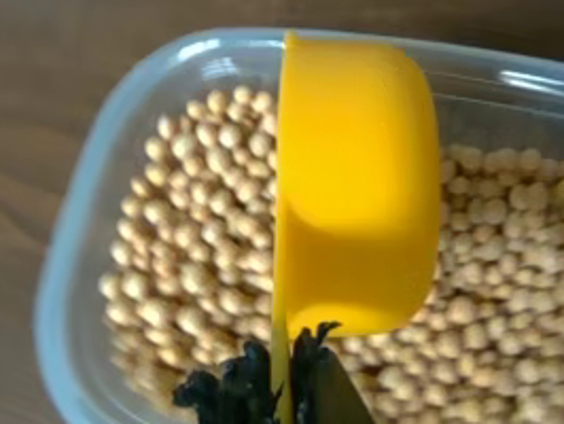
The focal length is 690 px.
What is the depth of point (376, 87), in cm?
13.1
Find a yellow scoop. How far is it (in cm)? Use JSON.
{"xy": [357, 227], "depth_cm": 11.8}
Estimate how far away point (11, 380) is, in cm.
27.0
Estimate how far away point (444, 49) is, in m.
0.170
